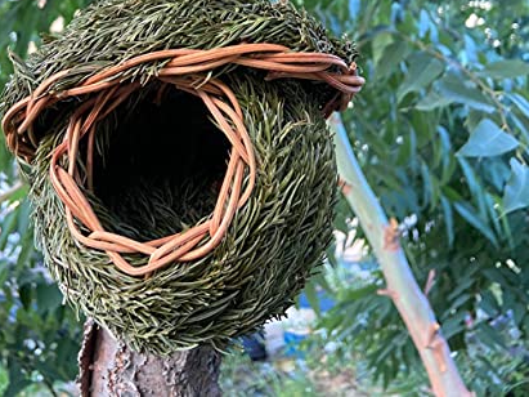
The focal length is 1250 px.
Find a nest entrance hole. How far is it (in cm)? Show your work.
Position in the image: (158, 164)
Edges: (134, 239), (182, 90)
Size in the image = √((182 − 134)² + (239 − 90)²) = 157 px
Physical size ≈ 7.7 cm
Distance = focal length × physical size / size in the image = 1250 × 7.7 / 157 = 61.3 cm
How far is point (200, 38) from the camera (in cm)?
53.8
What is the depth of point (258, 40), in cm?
53.7
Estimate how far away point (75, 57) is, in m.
0.55
